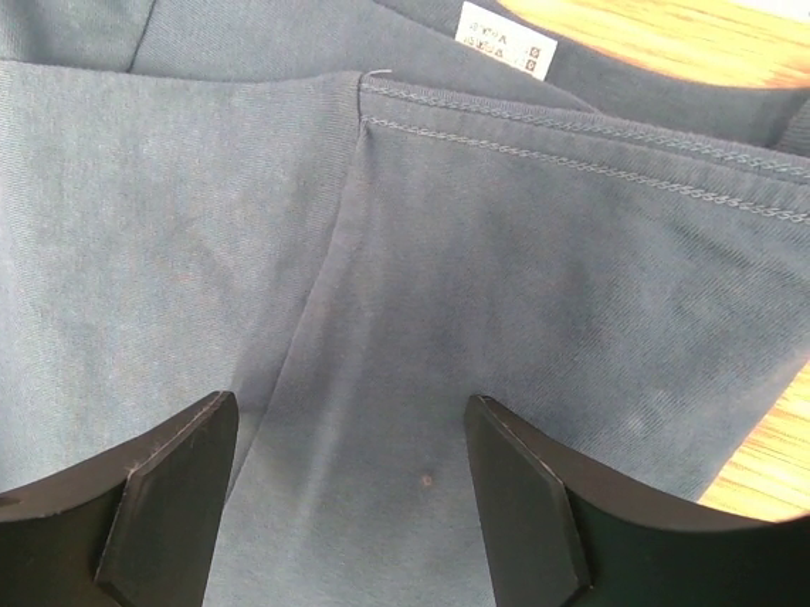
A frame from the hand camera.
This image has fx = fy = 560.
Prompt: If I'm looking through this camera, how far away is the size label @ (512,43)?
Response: ~14.0 cm

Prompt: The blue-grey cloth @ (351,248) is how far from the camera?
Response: ~15.2 cm

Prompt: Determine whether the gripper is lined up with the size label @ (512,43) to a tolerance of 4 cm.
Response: no

